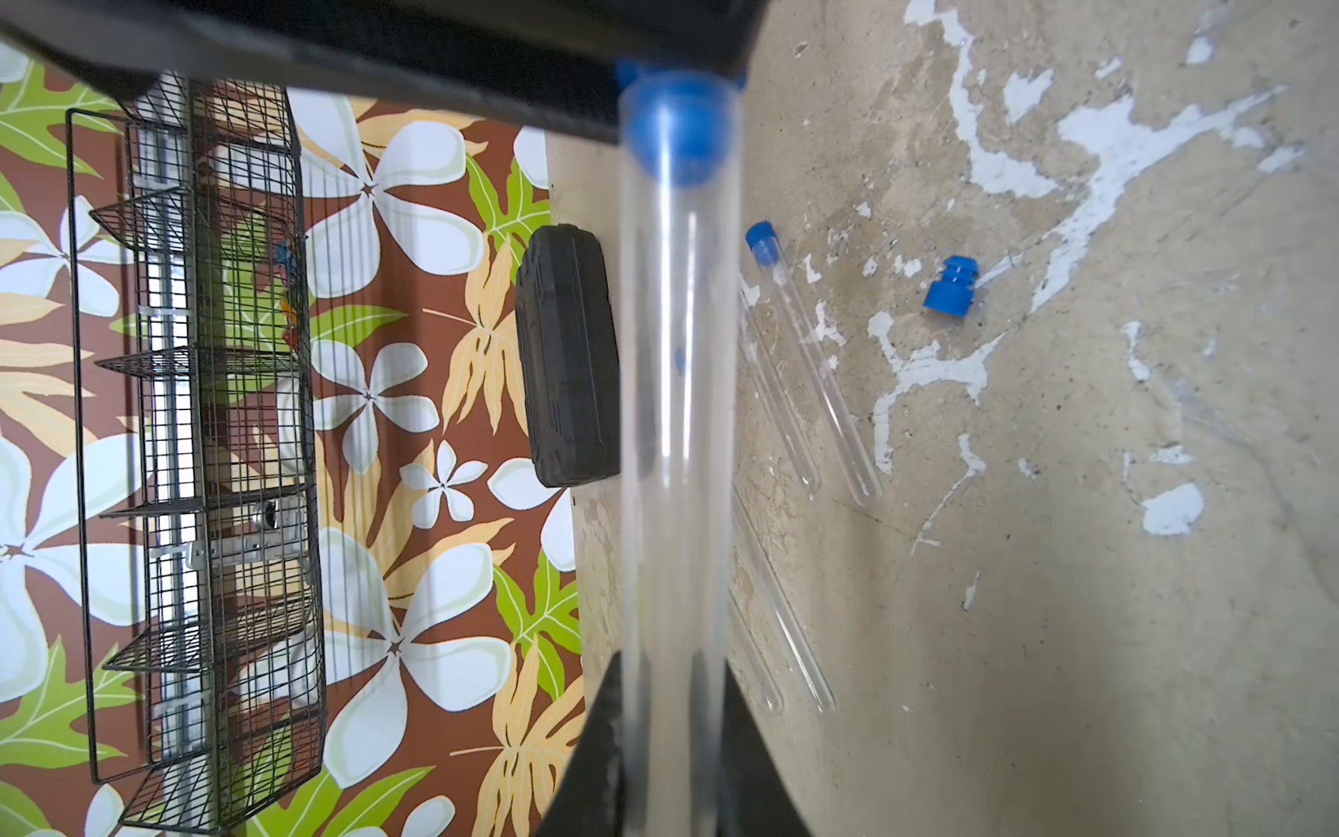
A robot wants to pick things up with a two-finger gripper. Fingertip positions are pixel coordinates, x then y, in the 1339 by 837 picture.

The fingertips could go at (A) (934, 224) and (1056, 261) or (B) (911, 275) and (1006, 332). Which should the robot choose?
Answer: B

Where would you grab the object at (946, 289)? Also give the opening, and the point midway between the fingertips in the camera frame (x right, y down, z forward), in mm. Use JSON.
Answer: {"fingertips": [[925, 270], [1006, 305]], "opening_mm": 36, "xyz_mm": [119, -48, 189]}

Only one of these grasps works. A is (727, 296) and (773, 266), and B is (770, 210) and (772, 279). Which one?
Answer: B

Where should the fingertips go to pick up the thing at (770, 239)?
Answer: [[750, 257], [792, 232]]

